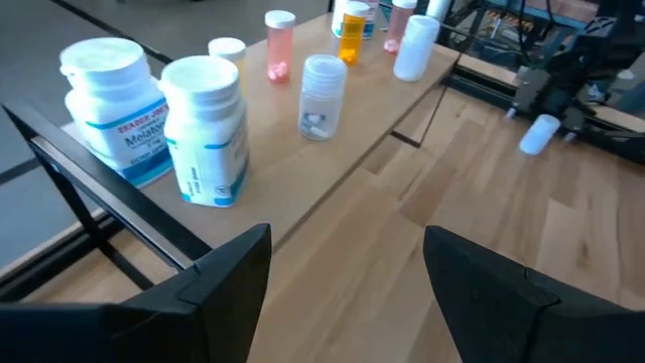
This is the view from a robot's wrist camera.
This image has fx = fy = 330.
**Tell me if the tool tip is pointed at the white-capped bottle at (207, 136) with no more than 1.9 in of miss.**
no

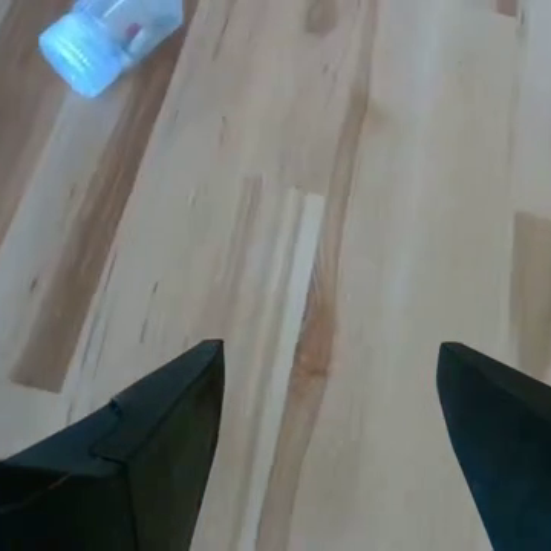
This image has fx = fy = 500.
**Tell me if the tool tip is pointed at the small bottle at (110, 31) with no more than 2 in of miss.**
no

